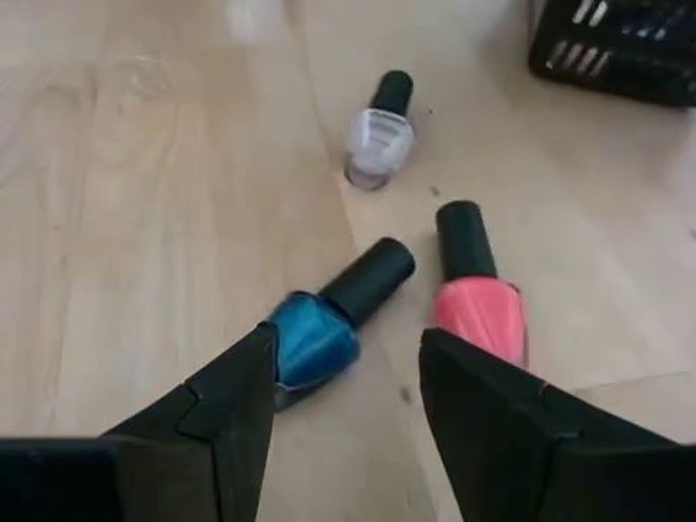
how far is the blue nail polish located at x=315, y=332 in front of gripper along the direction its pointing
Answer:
12 mm
